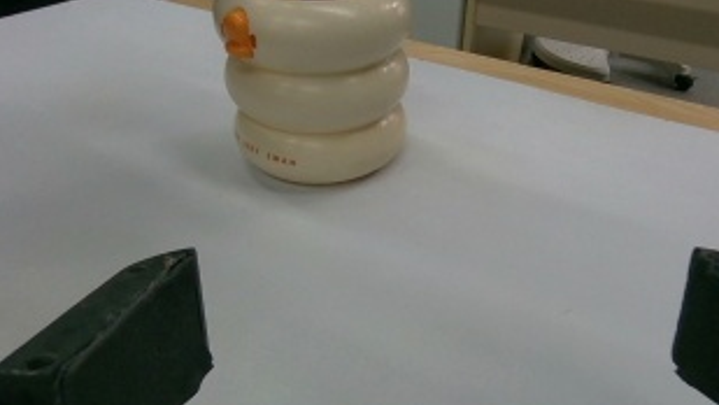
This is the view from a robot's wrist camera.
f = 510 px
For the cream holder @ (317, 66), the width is 9.6 cm.
